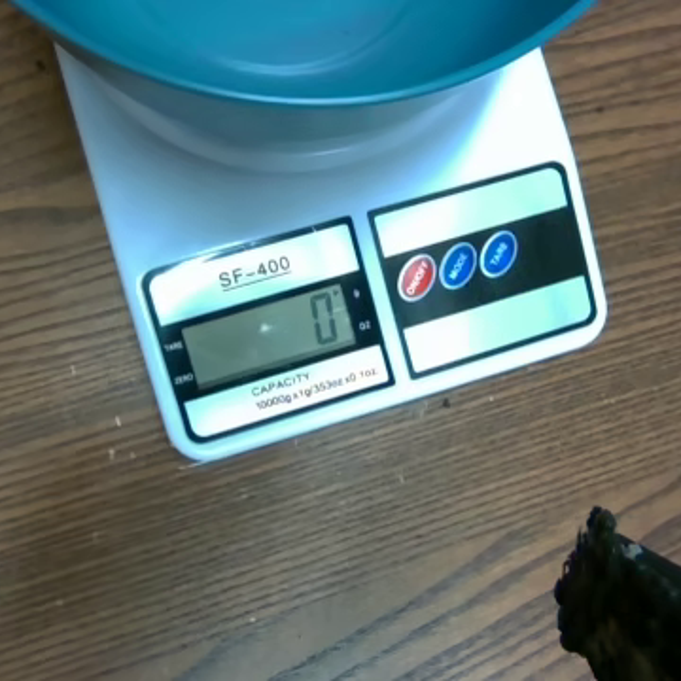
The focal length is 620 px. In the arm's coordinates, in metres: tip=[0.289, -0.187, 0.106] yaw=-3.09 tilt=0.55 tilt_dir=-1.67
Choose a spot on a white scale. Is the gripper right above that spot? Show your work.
White scale: at (349, 286)
Spot straight below the gripper: (254, 469)
Error right in the image: about 0.028 m
Error up in the image: about 0.060 m
Image right, in the arm's axes = (cos(yaw), sin(yaw)) = (cos(-3.09), sin(-3.09)) = (-0.999, -0.052)
Image up, in the arm's axes = (-sin(yaw), cos(yaw)) = (0.052, -0.999)
Move = error right * image right + error up * image up = 0.028 * (-0.999, -0.052) + 0.060 * (0.052, -0.999) = (-0.025, -0.061) m
Target = tip + move = (0.289, -0.187) + (-0.025, -0.061) = (0.264, -0.248) m
Distance to move = sqrt((-0.025)^2 + (-0.061)^2) = 0.066 m
Lined up (within 0.02 m)? 0.066 >= 0.02, so no
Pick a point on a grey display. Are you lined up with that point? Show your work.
Grey display: at (290, 330)
Spot straight below the gripper: (254, 469)
Error right in the image: about 0.009 m
Error up in the image: about 0.046 m
Image right, in the arm's axes = (cos(yaw), sin(yaw)) = (cos(-3.09), sin(-3.09)) = (-0.999, -0.052)
Image up, in the arm's axes = (-sin(yaw), cos(yaw)) = (0.052, -0.999)
Move = error right * image right + error up * image up = 0.009 * (-0.999, -0.052) + 0.046 * (0.052, -0.999) = (-0.007, -0.046) m
Target = tip + move = (0.289, -0.187) + (-0.007, -0.046) = (0.282, -0.233) m
Distance to move = sqrt((-0.007)^2 + (-0.046)^2) = 0.047 m
Lined up (within 0.02 m)? 0.047 >= 0.02, so no
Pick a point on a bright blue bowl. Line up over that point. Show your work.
Bright blue bowl: at (297, 53)
Spot straight below the gripper: (254, 469)
Error right in the image: about 0.010 m
Error up in the image: about 0.132 m
Image right, in the arm's axes = (cos(yaw), sin(yaw)) = (cos(-3.09), sin(-3.09)) = (-0.999, -0.052)
Image up, in the arm's axes = (-sin(yaw), cos(yaw)) = (0.052, -0.999)
Move = error right * image right + error up * image up = 0.010 * (-0.999, -0.052) + 0.132 * (0.052, -0.999) = (-0.003, -0.132) m
Target = tip + move = (0.289, -0.187) + (-0.003, -0.132) = (0.286, -0.319) m
Distance to move = sqrt((-0.003)^2 + (-0.132)^2) = 0.132 m
Lined up before moving (within 0.02 m)? 0.132 >= 0.02, so no
